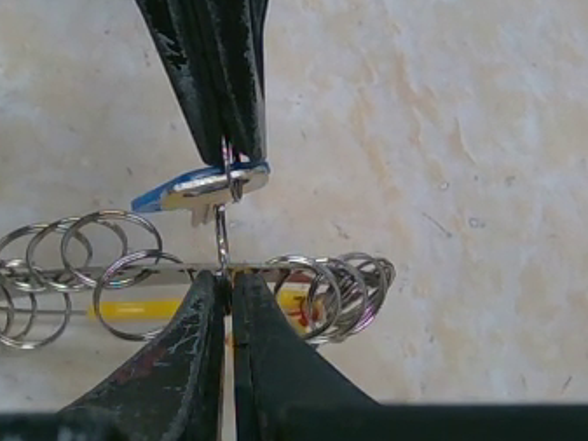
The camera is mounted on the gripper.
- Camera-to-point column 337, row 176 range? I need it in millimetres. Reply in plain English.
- Close to 317mm.
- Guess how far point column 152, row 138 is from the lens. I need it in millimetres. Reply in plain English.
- I'd say 278mm.
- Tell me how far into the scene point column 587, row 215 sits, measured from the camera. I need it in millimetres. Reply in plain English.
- The depth is 392mm.
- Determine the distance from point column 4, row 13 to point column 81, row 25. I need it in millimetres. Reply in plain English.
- Best guess: 30mm.
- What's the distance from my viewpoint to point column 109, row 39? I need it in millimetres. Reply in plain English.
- 280mm from the camera.
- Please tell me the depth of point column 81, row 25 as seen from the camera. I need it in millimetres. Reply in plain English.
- Depth: 276mm.
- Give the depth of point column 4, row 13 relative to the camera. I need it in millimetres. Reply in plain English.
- Depth: 262mm.
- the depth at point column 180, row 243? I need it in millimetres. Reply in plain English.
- I'd estimate 272mm.
